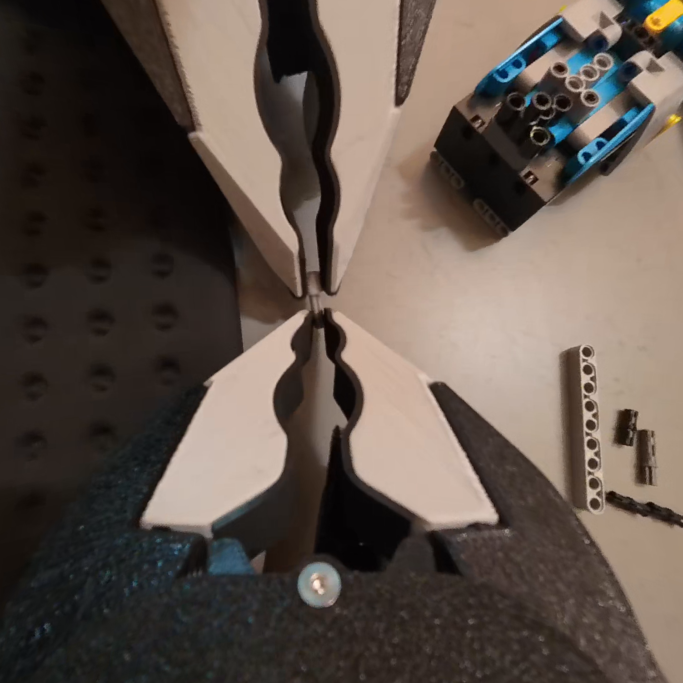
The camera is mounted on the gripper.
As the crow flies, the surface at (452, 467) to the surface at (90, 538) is 6.6 cm.
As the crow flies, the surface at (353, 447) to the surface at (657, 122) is 18.9 cm.
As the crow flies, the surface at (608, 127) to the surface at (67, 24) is 23.2 cm.
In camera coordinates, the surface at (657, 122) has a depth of 16.1 cm.
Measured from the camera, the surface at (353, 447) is 7.7 cm away.
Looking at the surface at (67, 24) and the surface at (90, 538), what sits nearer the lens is the surface at (90, 538).
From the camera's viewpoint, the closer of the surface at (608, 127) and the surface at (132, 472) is the surface at (132, 472).
